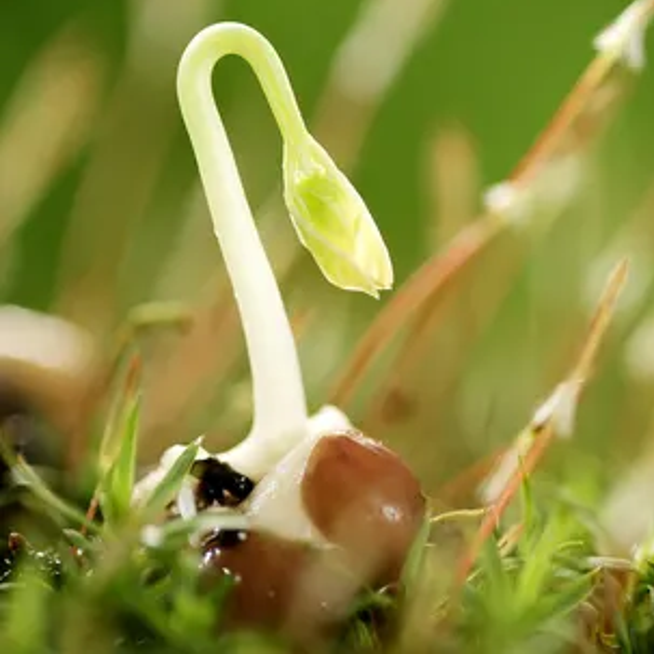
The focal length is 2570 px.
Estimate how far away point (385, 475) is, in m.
0.127
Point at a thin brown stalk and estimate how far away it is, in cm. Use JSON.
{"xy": [516, 178], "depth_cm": 15.3}
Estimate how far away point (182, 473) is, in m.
0.126
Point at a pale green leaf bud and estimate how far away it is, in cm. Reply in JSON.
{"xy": [333, 221], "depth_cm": 13.6}
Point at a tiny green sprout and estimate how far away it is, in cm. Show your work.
Position in the image: (244, 247)
Opposite edges: (244, 26), (301, 437)
Apparent size = sqrt((301 - 244)**2 + (437 - 26)**2) = 415 px
True size ~ 2.2 cm
Depth = focal length * true size / apparent size = 2570 * 2.2 / 415 = 13.6 cm
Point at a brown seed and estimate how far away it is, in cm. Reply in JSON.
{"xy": [281, 583], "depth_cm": 12.4}
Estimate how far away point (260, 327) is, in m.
0.133
